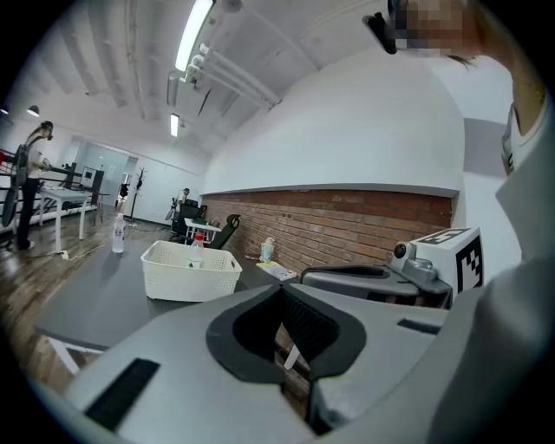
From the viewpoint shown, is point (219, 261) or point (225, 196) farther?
point (225, 196)

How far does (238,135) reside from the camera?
2.523 metres

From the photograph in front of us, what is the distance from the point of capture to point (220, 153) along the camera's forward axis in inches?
131.23

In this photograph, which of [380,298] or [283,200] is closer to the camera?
[380,298]

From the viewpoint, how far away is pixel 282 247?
3.695 ft

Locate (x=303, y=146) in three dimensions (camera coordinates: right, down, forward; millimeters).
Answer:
(213, -618, 997)

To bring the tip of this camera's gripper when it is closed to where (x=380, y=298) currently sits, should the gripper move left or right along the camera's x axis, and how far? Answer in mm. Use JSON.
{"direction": "right", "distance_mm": 77}

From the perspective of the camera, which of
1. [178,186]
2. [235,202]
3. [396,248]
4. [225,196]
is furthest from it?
[178,186]

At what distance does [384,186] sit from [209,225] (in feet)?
8.275

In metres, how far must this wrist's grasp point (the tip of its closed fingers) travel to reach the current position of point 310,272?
0.026

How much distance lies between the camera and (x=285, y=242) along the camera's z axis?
111.2cm

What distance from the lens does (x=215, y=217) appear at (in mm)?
2696

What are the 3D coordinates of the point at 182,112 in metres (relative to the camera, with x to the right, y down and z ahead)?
(-1.957, -2.217, 1.866)

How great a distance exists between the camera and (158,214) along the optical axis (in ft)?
11.954

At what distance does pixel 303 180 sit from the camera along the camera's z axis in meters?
0.924

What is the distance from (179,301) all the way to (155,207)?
199.62 inches

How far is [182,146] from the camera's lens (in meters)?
3.769

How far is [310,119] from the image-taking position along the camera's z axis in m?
1.009

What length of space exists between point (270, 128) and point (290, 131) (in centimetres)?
51.0

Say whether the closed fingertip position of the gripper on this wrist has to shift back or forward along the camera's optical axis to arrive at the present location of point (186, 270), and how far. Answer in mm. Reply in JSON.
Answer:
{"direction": "forward", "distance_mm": 250}

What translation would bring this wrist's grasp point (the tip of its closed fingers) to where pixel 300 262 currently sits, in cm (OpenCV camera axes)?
(16.0, 26.4, 85.0)

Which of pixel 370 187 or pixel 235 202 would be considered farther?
pixel 235 202

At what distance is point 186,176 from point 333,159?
5115 mm

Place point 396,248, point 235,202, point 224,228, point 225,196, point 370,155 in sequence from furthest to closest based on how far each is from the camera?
1. point 225,196
2. point 235,202
3. point 224,228
4. point 370,155
5. point 396,248

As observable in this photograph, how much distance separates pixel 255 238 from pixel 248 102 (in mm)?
2518

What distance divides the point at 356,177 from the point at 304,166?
0.418 metres

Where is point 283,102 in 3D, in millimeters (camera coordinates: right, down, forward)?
(68, -1637, 1463)
